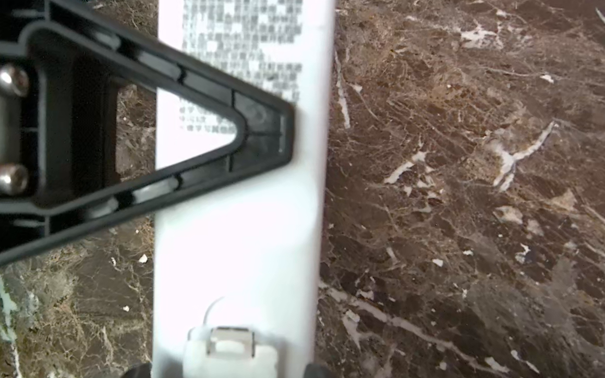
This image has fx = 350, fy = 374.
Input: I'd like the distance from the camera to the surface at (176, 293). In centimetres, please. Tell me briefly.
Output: It's 9.3 cm away.
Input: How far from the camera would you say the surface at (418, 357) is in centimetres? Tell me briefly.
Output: That's 23.6 cm.
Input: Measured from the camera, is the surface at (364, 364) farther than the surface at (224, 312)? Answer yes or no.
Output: yes
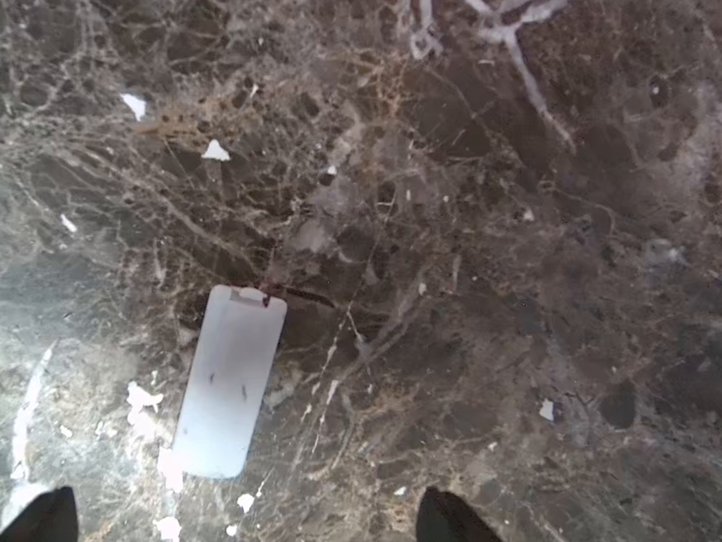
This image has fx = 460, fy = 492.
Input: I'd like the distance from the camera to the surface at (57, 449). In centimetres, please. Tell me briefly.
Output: It's 13.3 cm away.
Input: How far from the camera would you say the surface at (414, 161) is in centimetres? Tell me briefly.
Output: That's 16.5 cm.
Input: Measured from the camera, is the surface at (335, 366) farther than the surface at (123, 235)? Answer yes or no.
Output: yes
